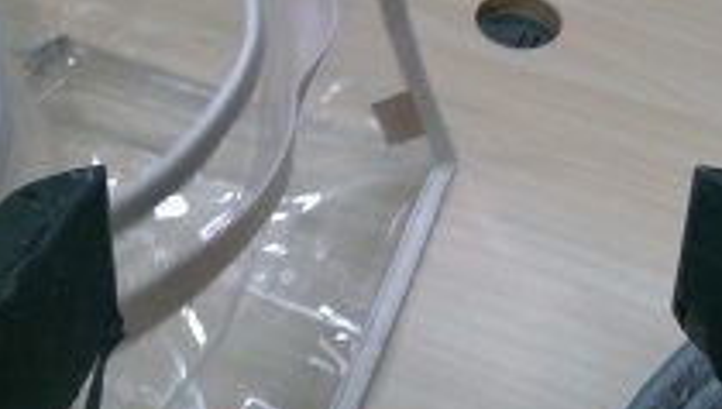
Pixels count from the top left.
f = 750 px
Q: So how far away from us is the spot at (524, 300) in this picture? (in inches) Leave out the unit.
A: 13.0
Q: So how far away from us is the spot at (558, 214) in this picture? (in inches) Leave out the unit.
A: 13.9
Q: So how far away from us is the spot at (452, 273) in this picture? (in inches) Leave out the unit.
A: 13.3
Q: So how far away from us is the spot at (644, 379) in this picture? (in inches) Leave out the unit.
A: 12.2
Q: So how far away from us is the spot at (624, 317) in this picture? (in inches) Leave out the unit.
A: 12.7
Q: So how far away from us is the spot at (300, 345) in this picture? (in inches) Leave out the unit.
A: 12.6
